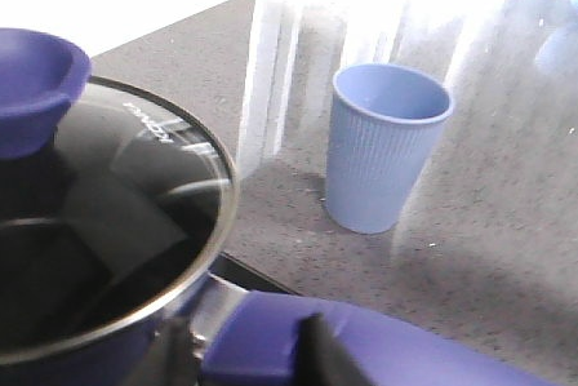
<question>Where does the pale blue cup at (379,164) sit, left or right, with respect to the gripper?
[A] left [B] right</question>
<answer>B</answer>
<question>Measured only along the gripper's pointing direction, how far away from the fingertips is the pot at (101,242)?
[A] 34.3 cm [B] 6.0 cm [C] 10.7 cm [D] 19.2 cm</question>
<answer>C</answer>
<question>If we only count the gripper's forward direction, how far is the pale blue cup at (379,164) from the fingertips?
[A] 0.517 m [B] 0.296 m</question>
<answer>B</answer>
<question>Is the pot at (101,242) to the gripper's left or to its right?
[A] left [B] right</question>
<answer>A</answer>
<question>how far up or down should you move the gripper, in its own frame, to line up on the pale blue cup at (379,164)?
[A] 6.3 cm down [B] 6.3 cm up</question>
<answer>A</answer>
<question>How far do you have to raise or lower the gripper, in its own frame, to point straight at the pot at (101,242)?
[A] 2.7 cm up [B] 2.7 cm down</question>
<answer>B</answer>
